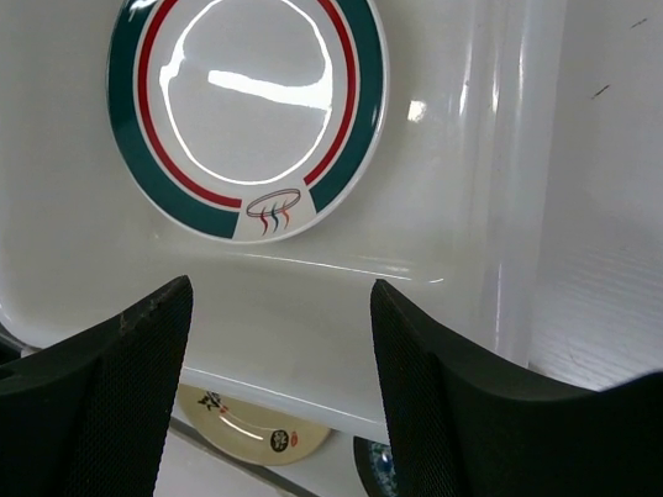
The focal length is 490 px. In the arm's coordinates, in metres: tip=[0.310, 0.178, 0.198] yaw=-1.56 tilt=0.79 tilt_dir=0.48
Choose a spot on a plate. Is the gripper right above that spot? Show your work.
Plate: pixel (247, 72)
Spot straight below the gripper: (408, 207)
Error right in the picture ≈ -0.104 m
Error up in the picture ≈ 0.086 m
Picture right, in the arm's axes = (cos(yaw), sin(yaw)) = (cos(-1.56), sin(-1.56)) = (0.011, -1.000)
Picture up, in the arm's axes = (-sin(yaw), cos(yaw)) = (1.000, 0.011)
Move = error right × picture right + error up × picture up = -0.104 × (0.011, -1.000) + 0.086 × (1.000, 0.011) = (0.085, 0.105) m
Goal = tip + move = (0.310, 0.178) + (0.085, 0.105) = (0.395, 0.283) m
Length of the move = √(0.085² + 0.105²) = 0.135 m
Lined up (within 0.02 m)? 0.135 ≥ 0.02, so no
